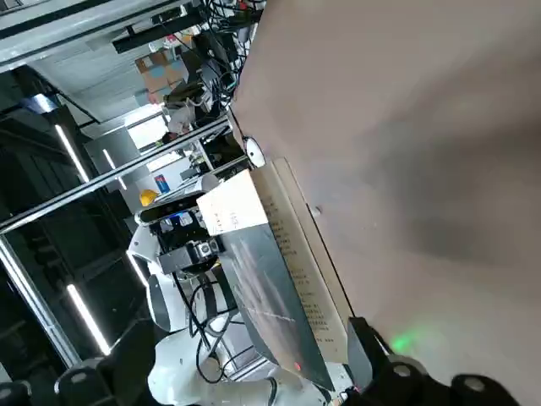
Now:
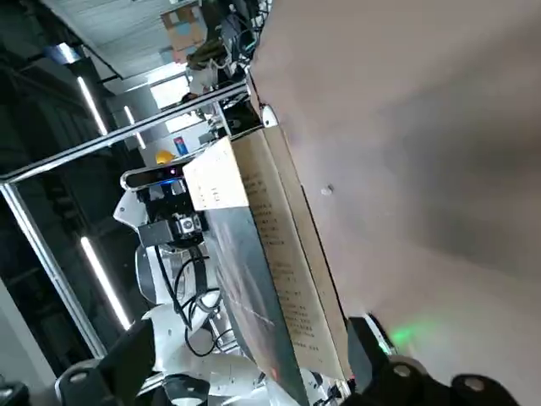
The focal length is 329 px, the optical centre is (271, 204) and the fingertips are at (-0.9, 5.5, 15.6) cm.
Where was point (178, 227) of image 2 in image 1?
[196, 252]
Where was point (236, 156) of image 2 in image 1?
[254, 183]
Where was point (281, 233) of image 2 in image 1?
[293, 245]
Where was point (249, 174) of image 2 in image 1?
[263, 198]
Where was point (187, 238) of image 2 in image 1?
[203, 262]
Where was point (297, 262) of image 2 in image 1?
[309, 267]
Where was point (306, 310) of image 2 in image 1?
[319, 308]
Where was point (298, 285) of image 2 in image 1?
[311, 286]
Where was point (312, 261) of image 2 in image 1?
[322, 267]
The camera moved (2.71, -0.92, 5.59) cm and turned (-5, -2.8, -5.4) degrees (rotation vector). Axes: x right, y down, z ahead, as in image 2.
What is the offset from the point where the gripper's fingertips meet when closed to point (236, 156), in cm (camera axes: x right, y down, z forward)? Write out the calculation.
In image 1: (254, 183)
Lens distortion: small
Without the rotation = (254, 183) rotated by (5, 2.8, 5.4) degrees = (273, 153)
Disparity in x = 273 - 236 = 37 px
Pixels from centre = 273 - 271 = 2 px
Depth = (focal length * move right - pixels from centre * move ahead) / disparity = (329 * 2.71 - 2 * 5.59) / 37 = (891.59 - 11.18) / 37 = 880.41 / 37 = 23.8 cm
Right of the camera = (x - centre x) * depth / focal length = (236 - 271) * 23.8 / 329 = -2.5 cm
Down from the camera = (y - centre y) * depth / focal length = (156 - 204) * 23.8 / 329 = -3.5 cm
From the fingertips = (right, down, depth) - fingertips = (-2.5, -3.5, 23.8) - (-0.9, 5.5, 15.6) = (-1.6, -9.0, 8.2) cm
Between the fingers? no
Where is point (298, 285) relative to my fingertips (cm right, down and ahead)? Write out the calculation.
In image 1: (311, 286)
Lens distortion: small
Without the rotation = (311, 286) rotated by (5, 2.8, 5.4) degrees = (320, 261)
Disparity in y = 261 - 285 = -24 px
Pixels from centre = 261 - 204 = 57 px
Depth = (focal length * move down - pixels from centre * move ahead) / disparity = (329 * (-0.92) - 57 * 5.59) / (-24) = (-302.68 - 318.63) / (-24) = -621.31 / (-24) = 25.9 cm
Right of the camera = (x - centre x) * depth / focal length = (298 - 271) * 25.9 / 329 = 2.1 cm
Down from the camera = (y - centre y) * depth / focal length = (285 - 204) * 25.9 / 329 = 6.4 cm
From the fingertips = (right, down, depth) - fingertips = (2.1, 6.4, 25.9) - (-0.9, 5.5, 15.6) = (3.0, 0.9, 10.3) cm
Between the fingers? no
